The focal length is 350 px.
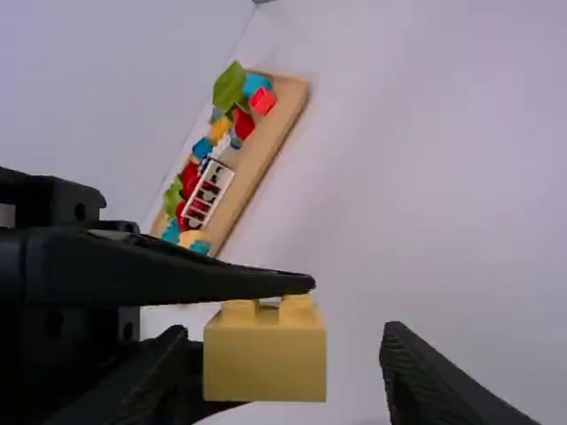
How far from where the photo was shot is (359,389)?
26.8 centimetres

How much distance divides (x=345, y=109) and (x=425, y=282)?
0.740 feet

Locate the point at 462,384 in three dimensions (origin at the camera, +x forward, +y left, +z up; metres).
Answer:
(0.061, -0.031, -0.030)

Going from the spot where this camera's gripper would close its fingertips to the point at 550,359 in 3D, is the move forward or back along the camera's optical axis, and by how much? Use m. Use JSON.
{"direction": "forward", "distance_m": 0.097}

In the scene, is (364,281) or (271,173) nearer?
(364,281)

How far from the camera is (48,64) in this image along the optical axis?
0.629 metres

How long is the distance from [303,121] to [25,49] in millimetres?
534

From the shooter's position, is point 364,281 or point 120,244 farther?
point 364,281

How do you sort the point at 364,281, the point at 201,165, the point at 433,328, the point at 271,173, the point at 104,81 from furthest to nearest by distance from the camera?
the point at 104,81, the point at 201,165, the point at 271,173, the point at 364,281, the point at 433,328

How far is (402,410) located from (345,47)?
452mm

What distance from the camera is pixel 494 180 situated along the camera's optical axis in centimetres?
24.8

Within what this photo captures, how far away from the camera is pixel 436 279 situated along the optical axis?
0.254 meters

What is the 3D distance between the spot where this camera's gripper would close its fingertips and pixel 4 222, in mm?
91

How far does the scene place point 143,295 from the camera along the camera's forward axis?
0.093m

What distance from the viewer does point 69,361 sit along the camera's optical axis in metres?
0.107

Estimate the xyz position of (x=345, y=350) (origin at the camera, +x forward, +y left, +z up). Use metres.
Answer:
(0.290, -0.051, -0.112)

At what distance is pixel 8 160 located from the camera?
2.159ft

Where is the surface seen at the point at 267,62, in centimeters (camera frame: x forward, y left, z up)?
(60.2, 2.9, 26.8)

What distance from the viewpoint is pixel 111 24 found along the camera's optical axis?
647 millimetres

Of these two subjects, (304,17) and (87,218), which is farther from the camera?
(304,17)

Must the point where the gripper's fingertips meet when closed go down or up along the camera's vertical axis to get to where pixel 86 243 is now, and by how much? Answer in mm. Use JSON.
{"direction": "up", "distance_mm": 28}

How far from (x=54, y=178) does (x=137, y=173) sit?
2.291 feet

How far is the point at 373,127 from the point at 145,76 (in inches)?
21.59

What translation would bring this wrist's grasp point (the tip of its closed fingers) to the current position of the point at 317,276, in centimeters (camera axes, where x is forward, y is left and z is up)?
(24.7, -3.2, -2.4)

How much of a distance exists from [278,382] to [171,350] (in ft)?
0.086

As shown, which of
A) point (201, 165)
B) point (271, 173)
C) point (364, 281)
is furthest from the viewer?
point (201, 165)

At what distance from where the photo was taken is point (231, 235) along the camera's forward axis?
0.490 meters
